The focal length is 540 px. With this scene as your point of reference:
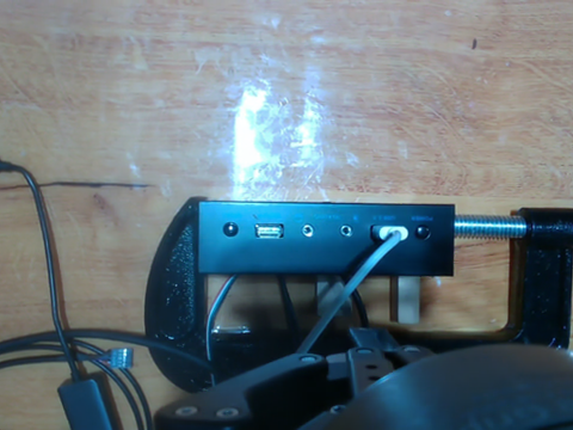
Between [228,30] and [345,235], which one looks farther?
[228,30]

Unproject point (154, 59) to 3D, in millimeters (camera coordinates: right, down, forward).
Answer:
(-94, -111, 383)

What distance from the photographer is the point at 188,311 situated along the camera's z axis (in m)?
0.372

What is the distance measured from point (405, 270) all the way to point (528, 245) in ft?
0.399

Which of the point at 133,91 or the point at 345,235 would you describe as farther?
the point at 133,91

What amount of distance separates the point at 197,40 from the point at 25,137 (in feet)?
0.458

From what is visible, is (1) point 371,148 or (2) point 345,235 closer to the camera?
(2) point 345,235

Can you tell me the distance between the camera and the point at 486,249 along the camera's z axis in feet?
1.306

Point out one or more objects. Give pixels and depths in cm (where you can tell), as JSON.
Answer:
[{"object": "open USB port", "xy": [269, 231], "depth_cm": 30.7}, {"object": "white plug", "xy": [387, 231]}]

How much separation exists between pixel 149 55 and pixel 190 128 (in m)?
0.058

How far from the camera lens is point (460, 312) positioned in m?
0.398

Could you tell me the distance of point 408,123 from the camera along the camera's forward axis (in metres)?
0.393

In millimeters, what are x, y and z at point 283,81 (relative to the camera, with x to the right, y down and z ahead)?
(-2, -96, 388)

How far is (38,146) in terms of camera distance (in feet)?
1.244

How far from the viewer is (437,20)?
15.49 inches

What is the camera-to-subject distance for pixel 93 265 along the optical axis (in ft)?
1.256

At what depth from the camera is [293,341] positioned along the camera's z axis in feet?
1.250

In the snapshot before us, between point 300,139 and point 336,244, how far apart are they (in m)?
0.109
